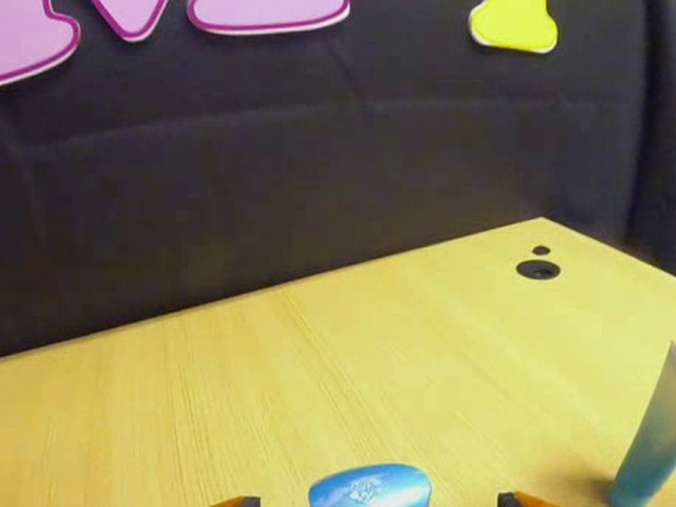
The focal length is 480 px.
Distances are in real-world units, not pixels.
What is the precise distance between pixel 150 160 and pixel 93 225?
0.091 meters

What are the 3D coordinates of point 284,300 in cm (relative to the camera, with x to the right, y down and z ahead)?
(-6.1, 6.0, 53.8)

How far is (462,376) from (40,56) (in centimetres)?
48.1

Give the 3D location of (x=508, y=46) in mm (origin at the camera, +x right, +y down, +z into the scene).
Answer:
(200, -295, 513)

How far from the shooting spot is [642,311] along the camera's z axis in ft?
1.418

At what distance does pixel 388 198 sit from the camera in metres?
0.559

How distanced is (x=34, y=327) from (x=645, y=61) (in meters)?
0.980

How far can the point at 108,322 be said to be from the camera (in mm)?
493

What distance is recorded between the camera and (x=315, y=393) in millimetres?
384

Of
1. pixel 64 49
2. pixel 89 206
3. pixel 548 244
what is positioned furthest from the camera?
pixel 548 244

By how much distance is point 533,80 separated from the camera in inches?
21.81

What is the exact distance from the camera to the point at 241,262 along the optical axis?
524 mm

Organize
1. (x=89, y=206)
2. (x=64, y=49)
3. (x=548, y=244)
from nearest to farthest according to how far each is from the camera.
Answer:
(x=64, y=49)
(x=89, y=206)
(x=548, y=244)

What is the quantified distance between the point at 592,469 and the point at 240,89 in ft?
1.505

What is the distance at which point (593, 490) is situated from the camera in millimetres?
245

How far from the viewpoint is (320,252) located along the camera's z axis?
559mm

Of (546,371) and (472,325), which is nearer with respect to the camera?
(546,371)

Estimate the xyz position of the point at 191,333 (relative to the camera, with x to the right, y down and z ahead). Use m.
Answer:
(-0.158, 0.094, 0.490)

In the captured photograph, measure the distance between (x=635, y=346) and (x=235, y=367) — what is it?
379 millimetres

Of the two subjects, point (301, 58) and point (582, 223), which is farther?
point (582, 223)

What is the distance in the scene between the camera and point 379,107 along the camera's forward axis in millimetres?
489

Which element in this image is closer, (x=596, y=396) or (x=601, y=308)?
(x=596, y=396)

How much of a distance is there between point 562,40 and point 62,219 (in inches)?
25.45
